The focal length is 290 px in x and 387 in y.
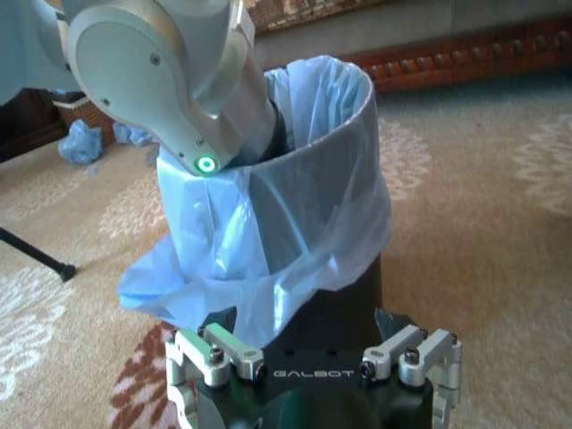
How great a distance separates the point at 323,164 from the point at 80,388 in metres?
0.484

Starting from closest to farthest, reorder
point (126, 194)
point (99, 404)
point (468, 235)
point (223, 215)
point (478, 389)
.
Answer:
point (223, 215), point (478, 389), point (99, 404), point (468, 235), point (126, 194)

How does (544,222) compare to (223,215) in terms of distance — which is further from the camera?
(544,222)

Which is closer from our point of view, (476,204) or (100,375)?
(100,375)

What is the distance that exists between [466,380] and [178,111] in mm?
373

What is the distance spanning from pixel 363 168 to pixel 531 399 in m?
0.278

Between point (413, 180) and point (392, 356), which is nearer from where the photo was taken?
point (392, 356)

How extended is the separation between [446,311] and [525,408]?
115 millimetres

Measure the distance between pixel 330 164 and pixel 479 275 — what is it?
0.339 meters

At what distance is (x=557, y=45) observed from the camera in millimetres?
638

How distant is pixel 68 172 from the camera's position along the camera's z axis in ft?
4.034

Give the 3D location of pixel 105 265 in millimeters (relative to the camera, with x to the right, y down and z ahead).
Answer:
(-435, 83, 681)

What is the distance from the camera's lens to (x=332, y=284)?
9.40 inches

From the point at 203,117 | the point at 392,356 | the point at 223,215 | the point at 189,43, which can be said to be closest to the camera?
the point at 392,356

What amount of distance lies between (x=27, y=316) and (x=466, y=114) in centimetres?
110.3

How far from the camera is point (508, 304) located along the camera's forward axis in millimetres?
388

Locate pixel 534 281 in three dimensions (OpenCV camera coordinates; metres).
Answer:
(0.342, 0.065, 0.402)

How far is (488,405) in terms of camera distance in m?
0.316

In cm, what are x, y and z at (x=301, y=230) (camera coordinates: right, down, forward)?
(1.0, 0.7, 23.2)

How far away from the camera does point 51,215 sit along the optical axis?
37.93 inches

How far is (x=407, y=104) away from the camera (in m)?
0.895

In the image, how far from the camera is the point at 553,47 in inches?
25.26

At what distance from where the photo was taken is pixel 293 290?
237 mm
